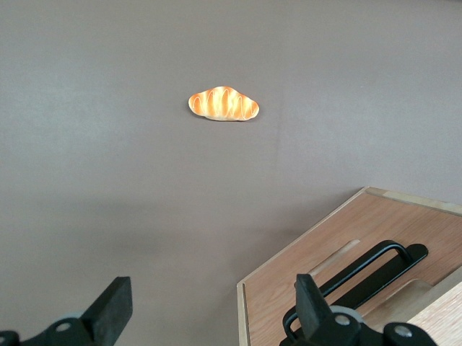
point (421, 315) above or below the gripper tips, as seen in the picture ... below
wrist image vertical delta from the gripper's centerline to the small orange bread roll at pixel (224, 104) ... up: 125 mm
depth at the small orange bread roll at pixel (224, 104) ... 516 mm
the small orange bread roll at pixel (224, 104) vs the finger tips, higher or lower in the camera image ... higher
